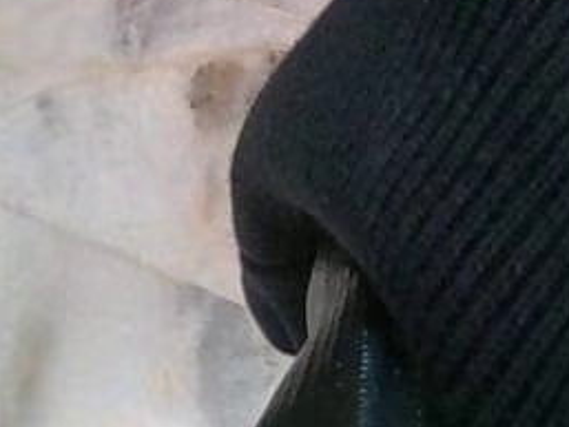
From where the picture was taken, the point at (27, 344) is about 93.0 centimeters away.
From where the picture was taken, the point at (202, 279) is about 91.4 centimeters away.
From where the picture was taken, the point at (78, 405) is about 89.9 centimeters away.
From where the picture was taken, the point at (191, 253) is about 92.5 centimeters away.
